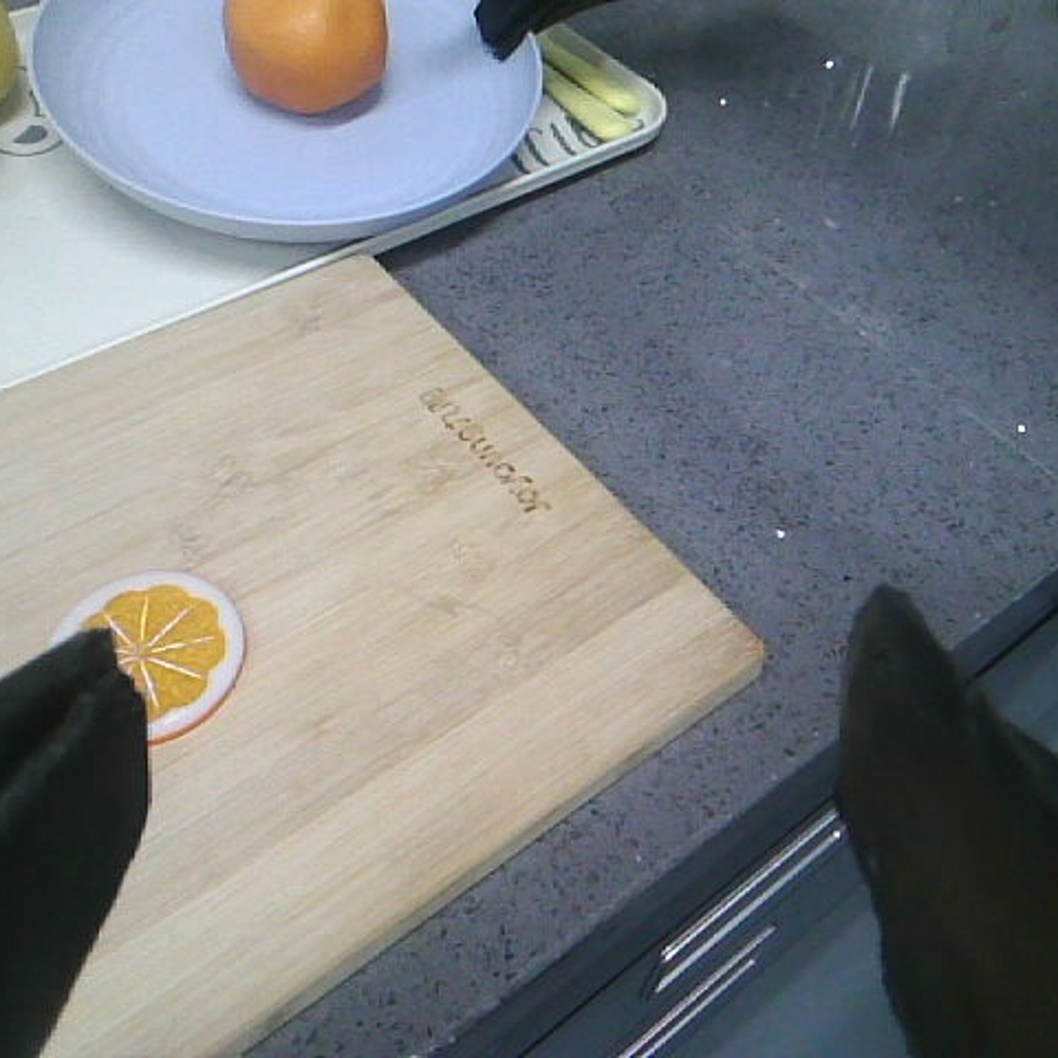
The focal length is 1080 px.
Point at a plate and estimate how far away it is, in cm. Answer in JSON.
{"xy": [137, 87], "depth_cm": 54.7}
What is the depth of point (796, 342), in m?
0.45
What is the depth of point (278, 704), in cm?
31.6
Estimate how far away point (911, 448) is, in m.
0.42
